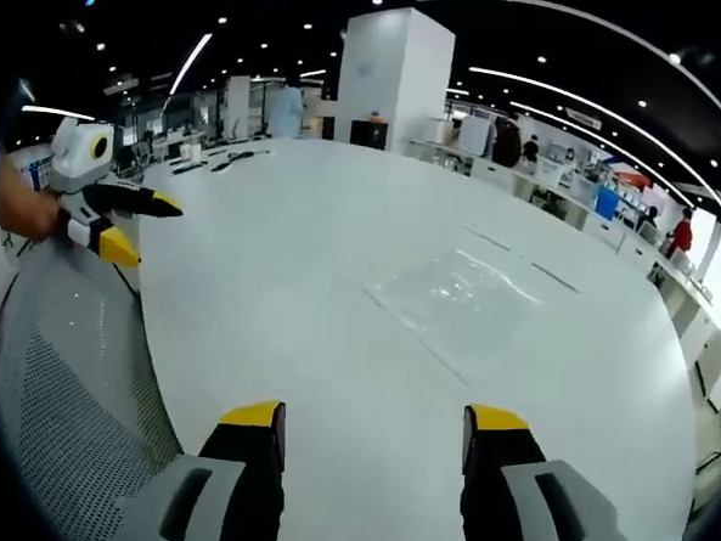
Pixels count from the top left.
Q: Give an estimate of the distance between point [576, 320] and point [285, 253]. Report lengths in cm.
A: 46.6
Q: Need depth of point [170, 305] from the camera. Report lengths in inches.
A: 9.7
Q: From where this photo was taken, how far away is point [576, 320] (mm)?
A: 292
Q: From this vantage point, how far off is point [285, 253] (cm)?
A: 36.3
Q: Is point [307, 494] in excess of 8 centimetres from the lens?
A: yep
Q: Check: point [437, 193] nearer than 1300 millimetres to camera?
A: yep
